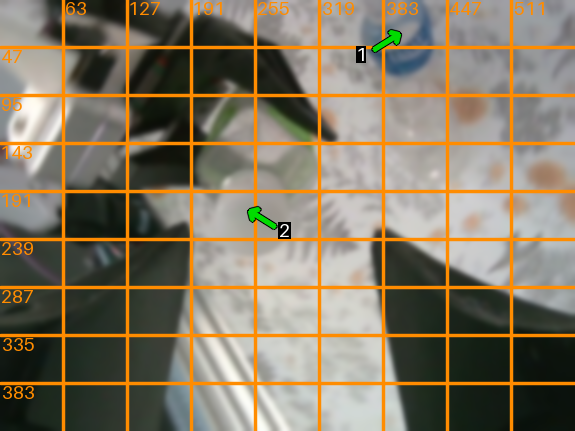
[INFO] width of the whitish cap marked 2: 3.2 centimeters.
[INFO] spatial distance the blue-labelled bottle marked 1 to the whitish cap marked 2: 26.2 centimeters.
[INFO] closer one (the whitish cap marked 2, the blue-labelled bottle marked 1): The whitish cap.
